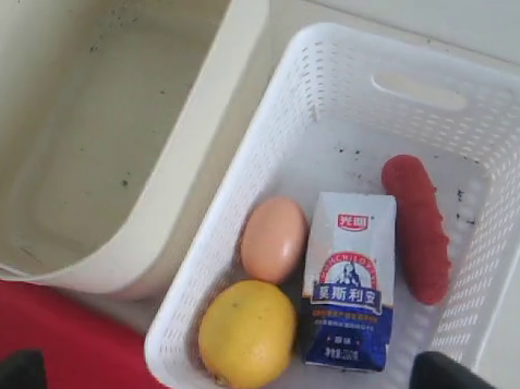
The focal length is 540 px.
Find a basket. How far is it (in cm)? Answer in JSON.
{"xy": [355, 98], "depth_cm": 34.5}
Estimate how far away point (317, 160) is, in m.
0.371
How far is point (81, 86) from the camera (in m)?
0.412
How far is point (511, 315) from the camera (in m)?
0.332
